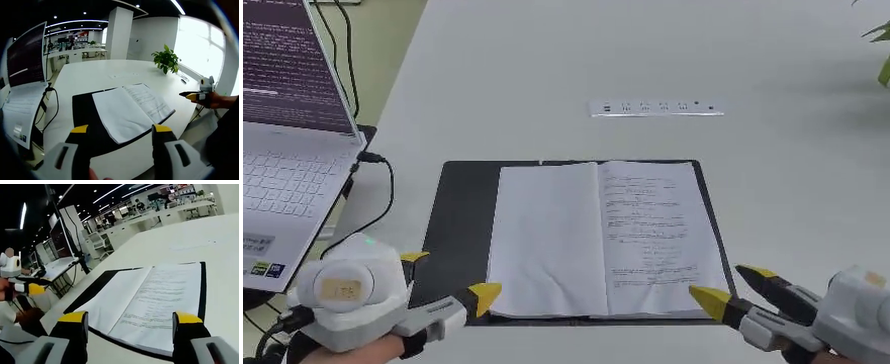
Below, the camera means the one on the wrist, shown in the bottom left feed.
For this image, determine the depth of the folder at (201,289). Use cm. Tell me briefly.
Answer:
The camera is separated from the folder at (201,289) by 24.2 centimetres.
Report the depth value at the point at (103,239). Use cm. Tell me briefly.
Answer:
In camera coordinates, the point at (103,239) has a depth of 320.7 centimetres.
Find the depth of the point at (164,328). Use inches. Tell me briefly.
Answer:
Along the camera's viewing axis, the point at (164,328) is 8.1 inches out.
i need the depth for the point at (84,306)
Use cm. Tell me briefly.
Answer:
The distance between the lens and the point at (84,306) is 41.8 centimetres.
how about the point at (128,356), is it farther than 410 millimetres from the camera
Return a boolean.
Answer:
false
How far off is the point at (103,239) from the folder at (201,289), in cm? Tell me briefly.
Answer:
The straight-line distance between the folder at (201,289) and the point at (103,239) is 320.2 centimetres.
